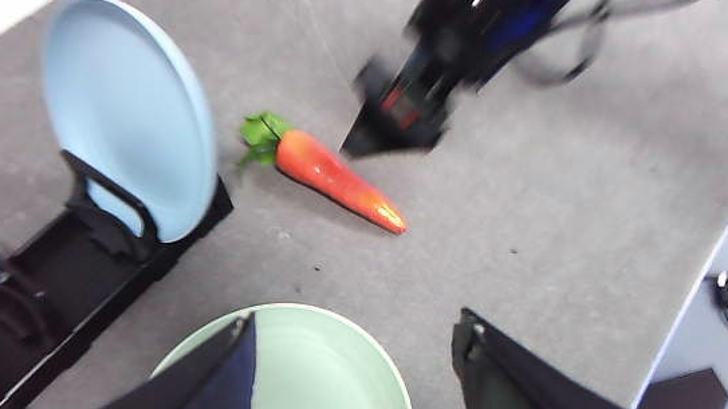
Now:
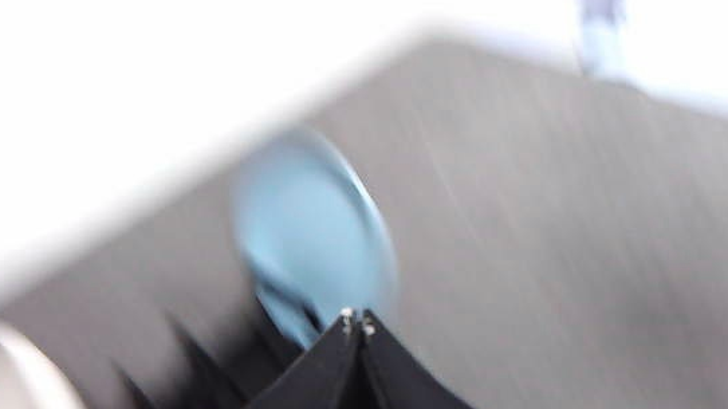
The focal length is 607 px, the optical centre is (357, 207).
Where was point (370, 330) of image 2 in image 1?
on the gripper
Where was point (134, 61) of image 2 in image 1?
out of view
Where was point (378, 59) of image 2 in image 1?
out of view
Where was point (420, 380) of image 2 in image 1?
on the gripper
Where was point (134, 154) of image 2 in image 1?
out of view
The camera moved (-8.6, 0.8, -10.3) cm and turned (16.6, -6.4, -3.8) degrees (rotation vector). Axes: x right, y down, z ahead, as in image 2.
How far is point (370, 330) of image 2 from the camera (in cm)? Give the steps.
Same point in image 1: it moves with the camera, so can't triangulate
Depth by eye ≈ 11.9 cm
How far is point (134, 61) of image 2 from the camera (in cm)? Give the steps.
Same point in image 1: out of view, so can't triangulate
Depth by eye ≈ 78.2 cm
